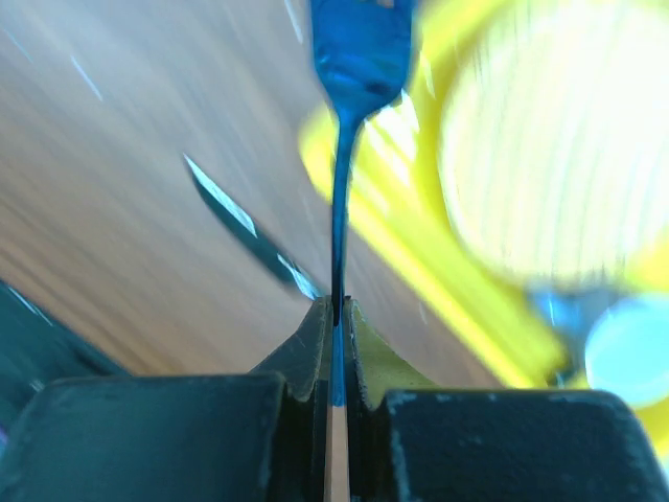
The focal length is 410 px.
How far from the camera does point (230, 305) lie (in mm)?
326

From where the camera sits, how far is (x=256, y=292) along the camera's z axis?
0.323m

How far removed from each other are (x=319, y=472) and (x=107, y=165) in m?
0.289

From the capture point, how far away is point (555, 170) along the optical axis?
0.869 feet

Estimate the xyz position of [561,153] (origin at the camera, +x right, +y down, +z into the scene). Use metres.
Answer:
(0.141, -0.067, 0.262)

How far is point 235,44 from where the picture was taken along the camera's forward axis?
265 mm

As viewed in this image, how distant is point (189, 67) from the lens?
267 mm

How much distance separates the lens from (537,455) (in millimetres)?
30

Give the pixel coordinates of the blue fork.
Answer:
[340, 157]

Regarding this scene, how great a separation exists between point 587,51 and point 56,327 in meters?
0.420

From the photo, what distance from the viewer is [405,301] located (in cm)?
33.4

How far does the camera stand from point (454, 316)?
279mm

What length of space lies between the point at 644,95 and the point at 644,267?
0.122 m

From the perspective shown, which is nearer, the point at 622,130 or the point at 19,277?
the point at 622,130

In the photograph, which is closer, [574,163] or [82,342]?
[574,163]

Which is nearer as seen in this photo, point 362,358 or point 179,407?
point 179,407

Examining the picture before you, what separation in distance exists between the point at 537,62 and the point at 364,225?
14.1cm

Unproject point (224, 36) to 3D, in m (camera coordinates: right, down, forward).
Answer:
(-0.077, -0.143, 0.263)
